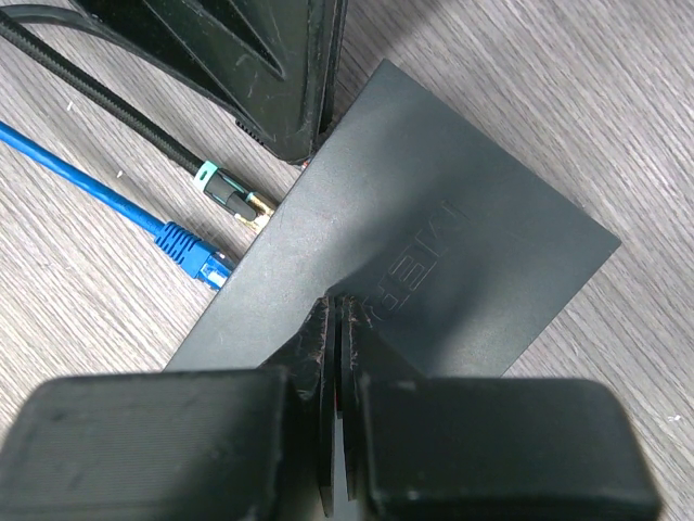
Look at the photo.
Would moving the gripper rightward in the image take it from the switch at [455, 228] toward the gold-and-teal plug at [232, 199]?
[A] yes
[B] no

[B]

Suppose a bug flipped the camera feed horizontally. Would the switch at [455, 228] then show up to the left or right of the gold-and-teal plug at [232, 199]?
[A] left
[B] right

[A]

